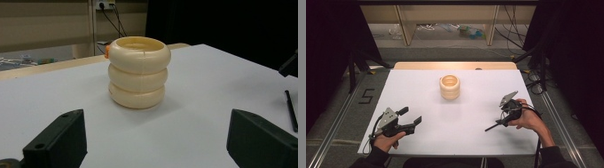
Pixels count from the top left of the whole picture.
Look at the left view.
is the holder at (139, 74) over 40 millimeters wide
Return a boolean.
True
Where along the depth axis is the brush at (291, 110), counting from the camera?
359 millimeters
